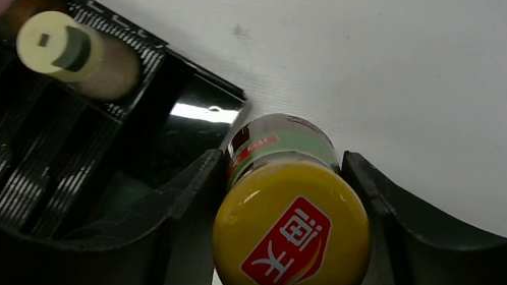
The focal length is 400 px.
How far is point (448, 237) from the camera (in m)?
0.068
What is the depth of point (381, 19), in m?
0.402
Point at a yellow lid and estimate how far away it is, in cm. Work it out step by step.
Location: (291, 227)
Opposite edges: (213, 241), (370, 241)
Size in the image = 370 − 213 = 157 px
True size ≈ 3.2 cm
Distance from the camera = focal length × true size / size in the image = 400 × 3.2 / 157 = 8.2 cm
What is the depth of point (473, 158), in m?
0.385
